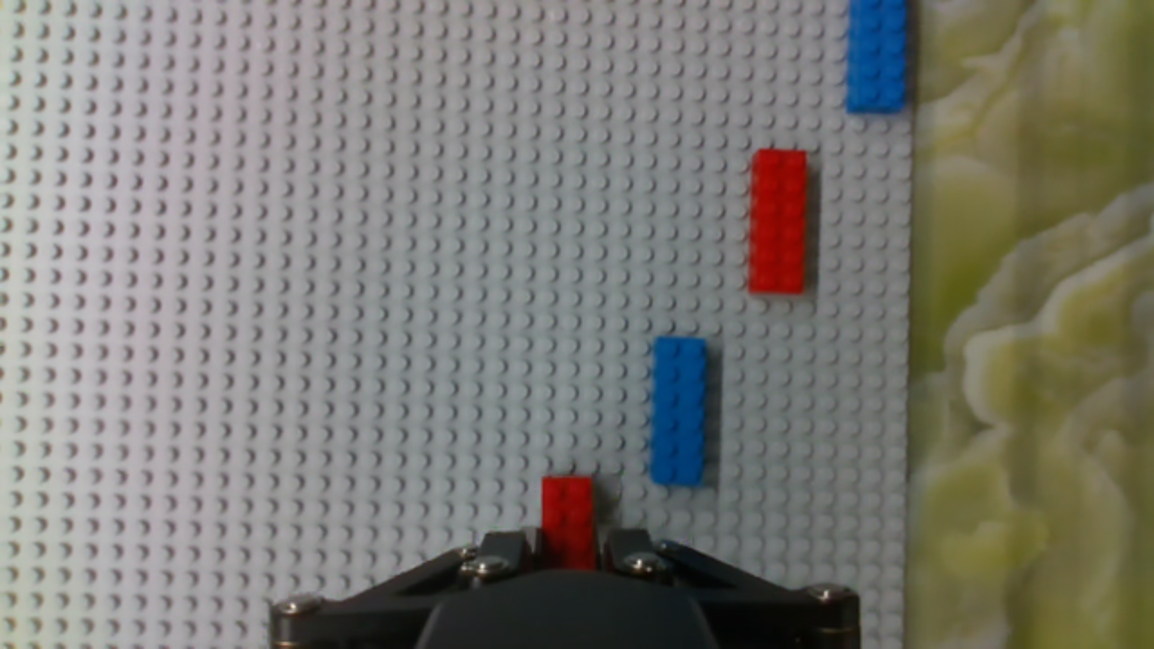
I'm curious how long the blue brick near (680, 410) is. Roughly 47 millimeters
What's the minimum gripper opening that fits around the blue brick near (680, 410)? Roughly 17 millimeters
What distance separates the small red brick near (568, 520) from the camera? Roughly 246 millimeters
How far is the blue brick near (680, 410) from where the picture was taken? Roughly 261 millimeters
